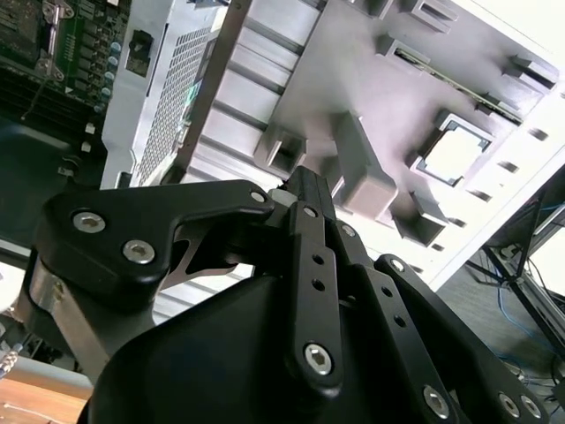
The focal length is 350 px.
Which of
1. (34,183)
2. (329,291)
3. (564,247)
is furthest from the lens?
(564,247)

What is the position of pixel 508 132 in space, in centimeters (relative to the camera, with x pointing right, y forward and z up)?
(22.3, 34.0, 7.6)

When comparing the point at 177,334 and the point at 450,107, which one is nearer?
the point at 177,334

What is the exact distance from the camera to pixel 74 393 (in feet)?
2.563

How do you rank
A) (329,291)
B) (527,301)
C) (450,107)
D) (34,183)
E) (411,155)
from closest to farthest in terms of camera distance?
(329,291), (34,183), (450,107), (411,155), (527,301)

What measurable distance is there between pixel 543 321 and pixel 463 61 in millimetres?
959

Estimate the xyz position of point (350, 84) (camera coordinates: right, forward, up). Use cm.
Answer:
(6.4, 32.2, 11.6)

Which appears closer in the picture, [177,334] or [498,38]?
[177,334]

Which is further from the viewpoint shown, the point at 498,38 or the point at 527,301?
the point at 527,301

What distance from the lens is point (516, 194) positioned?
38.3 centimetres

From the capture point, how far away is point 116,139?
7.20 inches

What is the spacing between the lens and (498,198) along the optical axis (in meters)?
0.387

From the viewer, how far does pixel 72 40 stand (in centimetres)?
29.6

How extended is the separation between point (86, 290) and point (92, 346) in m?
0.011

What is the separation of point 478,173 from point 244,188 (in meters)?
0.334

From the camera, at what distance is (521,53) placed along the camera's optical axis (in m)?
0.302

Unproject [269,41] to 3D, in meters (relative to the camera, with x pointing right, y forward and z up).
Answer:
(-0.010, 0.311, 0.151)

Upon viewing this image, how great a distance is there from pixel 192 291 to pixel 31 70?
0.297m

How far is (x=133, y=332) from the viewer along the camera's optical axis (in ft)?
0.224

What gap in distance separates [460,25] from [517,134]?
0.129 m

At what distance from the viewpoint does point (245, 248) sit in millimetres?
113

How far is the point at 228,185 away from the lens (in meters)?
0.111

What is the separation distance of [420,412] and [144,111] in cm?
17.4
